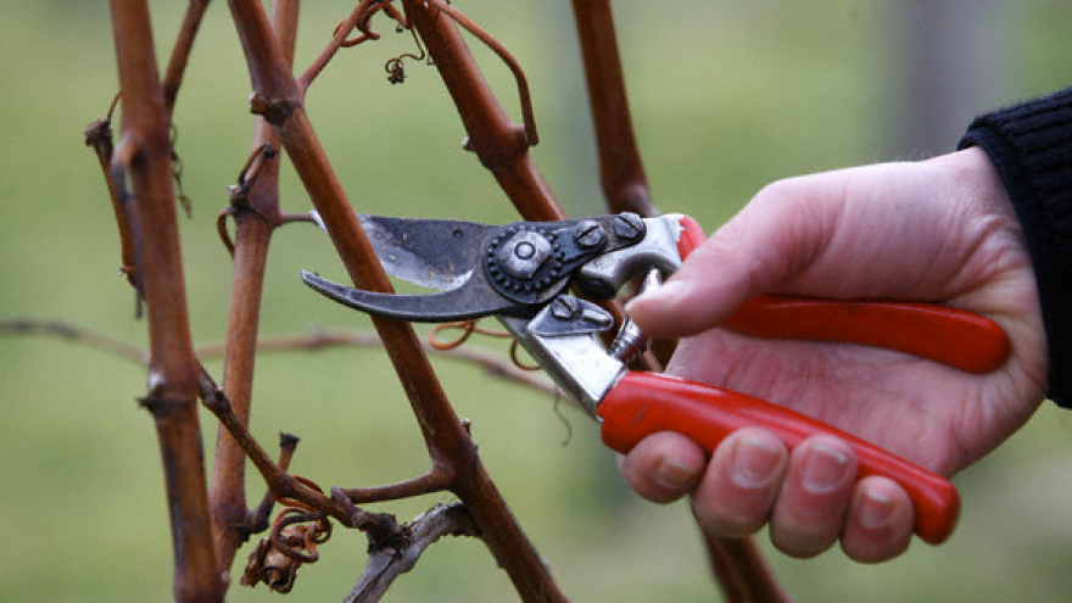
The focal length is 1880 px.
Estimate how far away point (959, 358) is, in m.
0.604
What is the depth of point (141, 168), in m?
0.421
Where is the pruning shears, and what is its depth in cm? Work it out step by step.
Position in the image: (604, 374)
Edges: (302, 272), (999, 364)
Size in the image = √((999 − 302)² + (364 − 272)²) = 703 px
Actual size ≈ 21.2 cm
Distance from the camera = focal length × actual size / size in the image = 1880 × 21.2 / 703 = 56.7 cm
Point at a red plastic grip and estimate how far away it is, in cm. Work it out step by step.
Position in the image: (737, 412)
Edges: (610, 390), (959, 497)
Size in the image = √((959 − 610)² + (497 − 390)²) = 365 px
Actual size ≈ 10.6 cm
Distance from the camera = focal length × actual size / size in the image = 1880 × 10.6 / 365 = 54.6 cm
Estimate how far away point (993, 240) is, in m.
0.617
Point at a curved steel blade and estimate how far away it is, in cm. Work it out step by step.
Position in the image: (419, 305)
Edges: (302, 278), (534, 310)
Size in the image = √((534 − 302)² + (310 − 278)²) = 234 px
Actual size ≈ 6.7 cm
Distance from the camera = focal length × actual size / size in the image = 1880 × 6.7 / 234 = 53.8 cm
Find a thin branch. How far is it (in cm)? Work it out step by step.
Position in the image: (283, 342)
Edges: (0, 328), (551, 381)
Size in the image = √((551 − 0)² + (381 − 328)²) = 554 px
Actual size ≈ 20.4 cm
Distance from the camera = focal length × actual size / size in the image = 1880 × 20.4 / 554 = 69.2 cm
